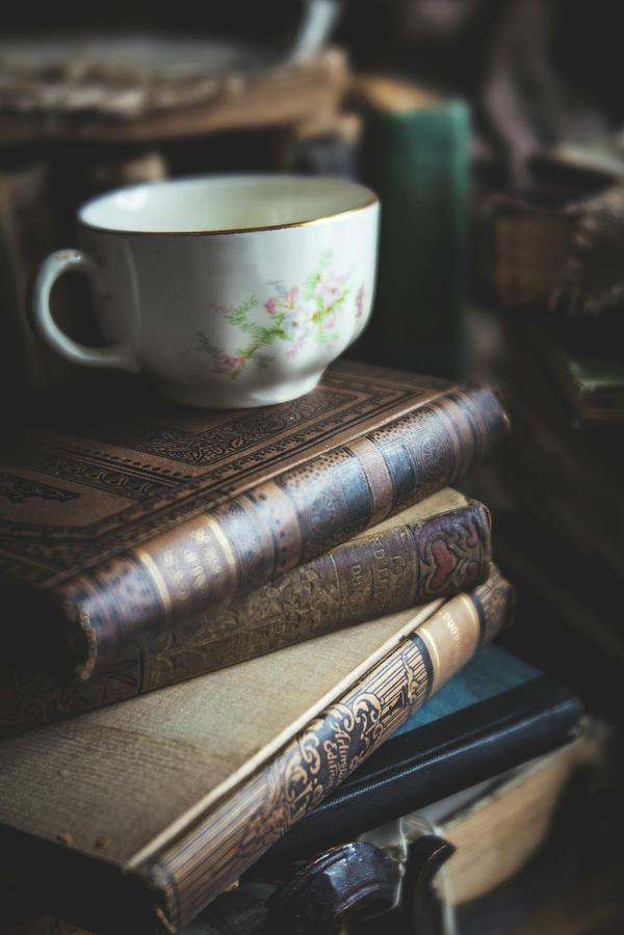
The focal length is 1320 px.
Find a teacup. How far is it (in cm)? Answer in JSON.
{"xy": [224, 284], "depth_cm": 40.2}
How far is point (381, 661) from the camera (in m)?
0.400
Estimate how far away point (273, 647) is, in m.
0.399
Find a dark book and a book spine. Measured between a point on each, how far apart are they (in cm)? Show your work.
Dark book: pixel (442, 751), depth ≈ 40.6 cm
Book spine: pixel (274, 527), depth ≈ 37.7 cm
Difference across the image ≈ 8.7 cm
Depth difference = 40.6 - 37.7 = 2.9 cm
Straight-line distance = sqrt(difference across the image^2 + depth difference^2) = sqrt(8.7^2 + 2.9^2) = 9.2 cm
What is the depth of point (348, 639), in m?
0.405
